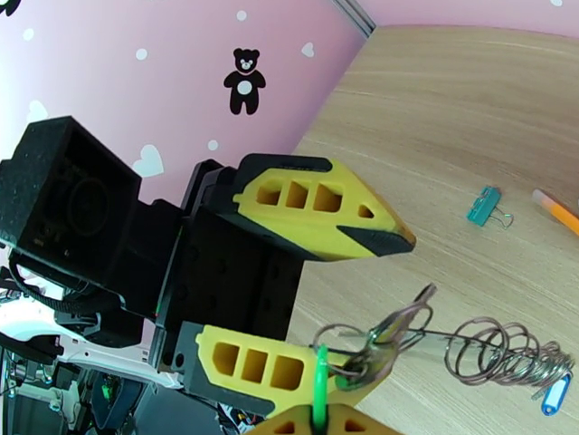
<question>If the teal binder clip were pushed sideways toward the image's middle, would it go right or left?</question>
<answer>left</answer>
<question>In a left-right flipped copy of this image, is the teal binder clip to the right or left of the gripper?</question>
<answer>left</answer>
